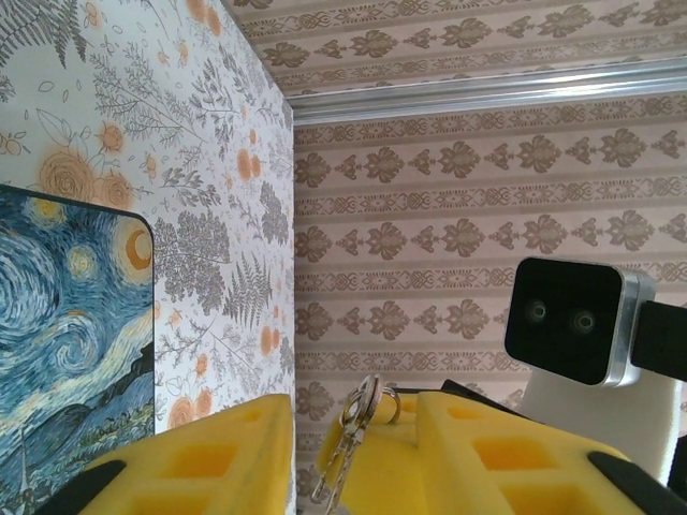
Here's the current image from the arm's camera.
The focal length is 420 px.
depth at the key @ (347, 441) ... 9.6cm
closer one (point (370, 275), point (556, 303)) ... Point (556, 303)
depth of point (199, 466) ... 7.3cm
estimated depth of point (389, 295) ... 74.1cm
